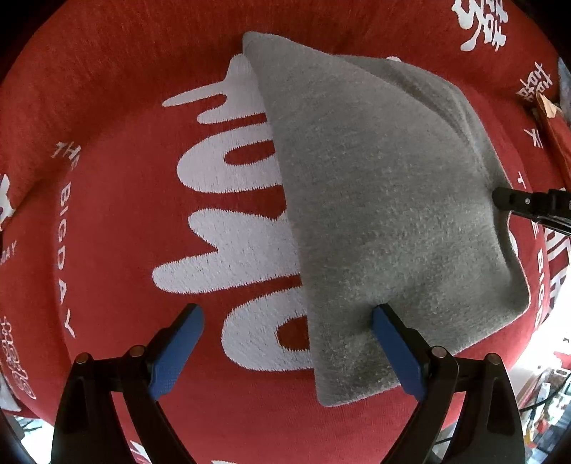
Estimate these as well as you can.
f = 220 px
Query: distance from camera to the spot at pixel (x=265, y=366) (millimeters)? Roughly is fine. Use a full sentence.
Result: As far as I can tell, the spot at pixel (x=265, y=366) is 135 mm from the camera.
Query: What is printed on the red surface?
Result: White lettering
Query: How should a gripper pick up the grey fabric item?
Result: Pinch a fold of the soft fabric and lift it gently so it doesn't slip out.
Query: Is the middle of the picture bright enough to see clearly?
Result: Yes, the middle is well lit and easy to see.
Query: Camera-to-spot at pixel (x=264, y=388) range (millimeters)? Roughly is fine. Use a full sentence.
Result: The z-distance from the camera to the spot at pixel (x=264, y=388) is 133 mm.
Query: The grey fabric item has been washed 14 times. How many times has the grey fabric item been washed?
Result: 14 times
